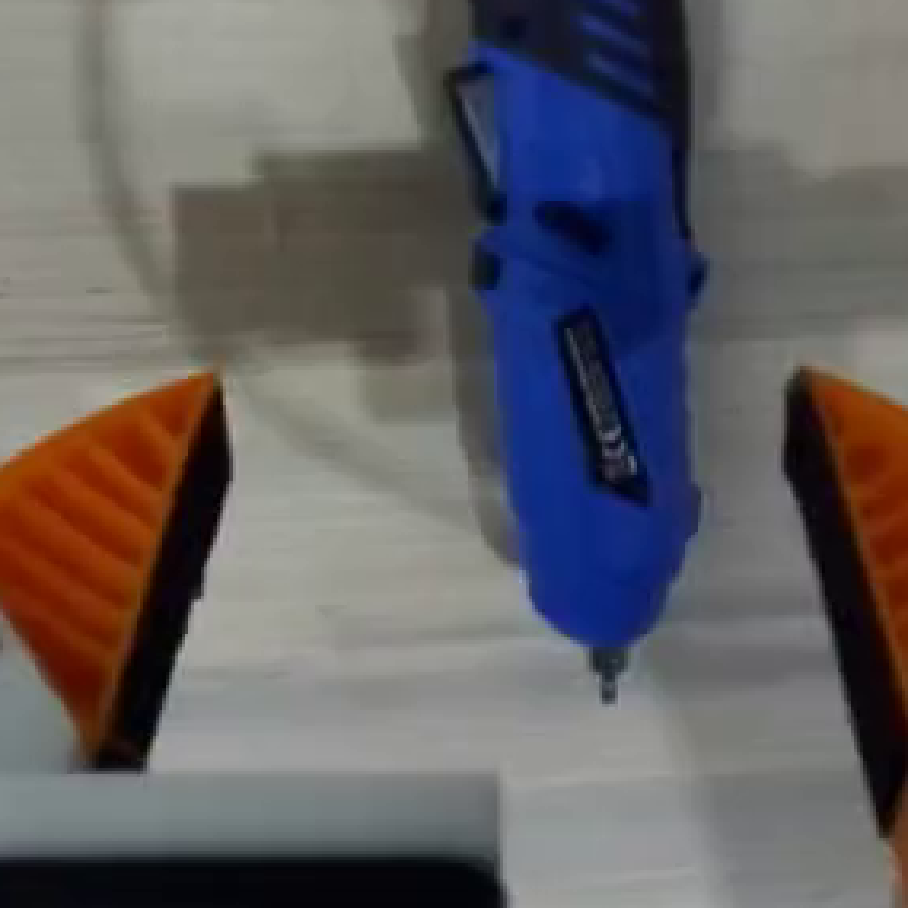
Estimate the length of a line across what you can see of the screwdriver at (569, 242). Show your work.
Real size: about 4.8 cm
Endpoints: (475, 250), (688, 233)
Size in the image = sqrt((688 - 475)^2 + (250 - 233)^2) = 214 px
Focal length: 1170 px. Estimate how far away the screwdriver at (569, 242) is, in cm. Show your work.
Distance from the camera = focal length * real size / size in the image = 1170 * 4.8 / 214 = 26.2 cm
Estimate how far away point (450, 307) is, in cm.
29.8
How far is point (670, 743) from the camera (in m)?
0.356
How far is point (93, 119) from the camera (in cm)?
27.4
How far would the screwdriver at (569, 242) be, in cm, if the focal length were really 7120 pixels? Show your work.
Distance from the camera = focal length * real size / size in the image = 7120 * 4.8 / 214 = 159.7 cm
